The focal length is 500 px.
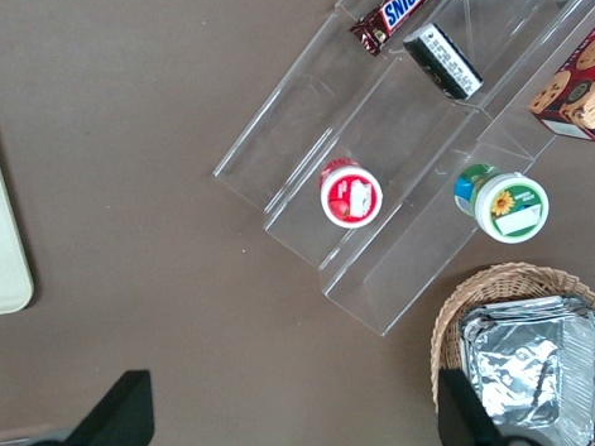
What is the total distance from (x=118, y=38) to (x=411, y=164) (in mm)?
353

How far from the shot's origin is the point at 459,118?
1.821 feet

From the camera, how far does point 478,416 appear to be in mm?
113

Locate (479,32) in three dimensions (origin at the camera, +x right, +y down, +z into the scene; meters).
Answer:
(0.202, -0.212, 0.538)

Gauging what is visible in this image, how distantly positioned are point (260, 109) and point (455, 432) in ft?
1.586

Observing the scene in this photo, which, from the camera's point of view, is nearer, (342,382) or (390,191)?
(390,191)

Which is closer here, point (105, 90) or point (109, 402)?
point (109, 402)

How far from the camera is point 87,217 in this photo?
0.602 metres

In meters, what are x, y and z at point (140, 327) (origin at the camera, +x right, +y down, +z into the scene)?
(-0.192, 0.129, 0.641)

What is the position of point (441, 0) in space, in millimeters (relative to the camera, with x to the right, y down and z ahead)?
(153, -236, 516)

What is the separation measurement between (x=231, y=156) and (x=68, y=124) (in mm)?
181

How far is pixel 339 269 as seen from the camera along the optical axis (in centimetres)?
52.5

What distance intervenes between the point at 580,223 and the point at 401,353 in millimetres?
276

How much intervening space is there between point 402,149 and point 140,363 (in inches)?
17.02

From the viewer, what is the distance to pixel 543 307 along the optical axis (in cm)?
57.5

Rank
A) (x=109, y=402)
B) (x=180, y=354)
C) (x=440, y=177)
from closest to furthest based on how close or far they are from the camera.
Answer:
(x=109, y=402)
(x=440, y=177)
(x=180, y=354)

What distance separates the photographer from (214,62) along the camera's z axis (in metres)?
0.553

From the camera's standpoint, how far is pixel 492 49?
54.1 centimetres

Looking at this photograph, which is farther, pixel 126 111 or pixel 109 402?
pixel 126 111

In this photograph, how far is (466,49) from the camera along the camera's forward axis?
0.542 m

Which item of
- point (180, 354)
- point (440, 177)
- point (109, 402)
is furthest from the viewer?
point (180, 354)

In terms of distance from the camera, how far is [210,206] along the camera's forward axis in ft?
1.959

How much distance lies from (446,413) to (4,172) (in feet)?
1.943
